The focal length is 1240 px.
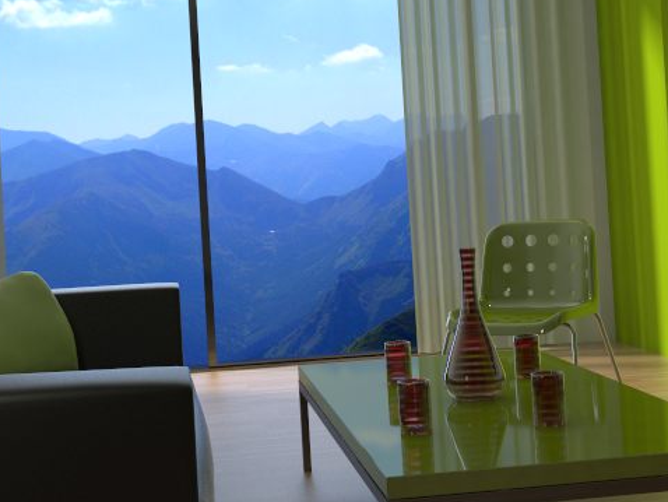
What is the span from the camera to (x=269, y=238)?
12.9 metres

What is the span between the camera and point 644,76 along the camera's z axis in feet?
20.4

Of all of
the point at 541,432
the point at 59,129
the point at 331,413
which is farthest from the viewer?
the point at 59,129

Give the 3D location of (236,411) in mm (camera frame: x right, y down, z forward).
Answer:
(-416, 685, 5346)

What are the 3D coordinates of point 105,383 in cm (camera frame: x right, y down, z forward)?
(-37, 21, 199)

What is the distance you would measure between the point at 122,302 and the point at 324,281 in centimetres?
867

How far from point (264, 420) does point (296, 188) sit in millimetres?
7867

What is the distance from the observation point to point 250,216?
12.8 metres

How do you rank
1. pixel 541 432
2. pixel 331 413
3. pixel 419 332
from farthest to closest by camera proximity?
pixel 419 332 > pixel 331 413 > pixel 541 432

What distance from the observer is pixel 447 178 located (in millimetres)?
6667

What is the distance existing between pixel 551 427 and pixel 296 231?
10.1 metres

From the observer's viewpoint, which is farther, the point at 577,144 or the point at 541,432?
the point at 577,144

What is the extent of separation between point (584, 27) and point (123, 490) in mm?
5412

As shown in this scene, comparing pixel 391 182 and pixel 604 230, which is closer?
pixel 604 230

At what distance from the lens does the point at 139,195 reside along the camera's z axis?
41.5 feet

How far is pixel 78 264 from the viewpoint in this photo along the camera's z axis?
12.5 meters

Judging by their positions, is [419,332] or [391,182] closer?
[419,332]

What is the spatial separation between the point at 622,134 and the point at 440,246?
44.7 inches

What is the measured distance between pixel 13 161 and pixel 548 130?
23.2 feet

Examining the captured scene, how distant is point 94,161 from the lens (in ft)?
41.1

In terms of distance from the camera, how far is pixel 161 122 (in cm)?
1266

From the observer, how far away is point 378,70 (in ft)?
41.9

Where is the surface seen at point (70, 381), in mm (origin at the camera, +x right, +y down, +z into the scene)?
(-426, 209, 2015)
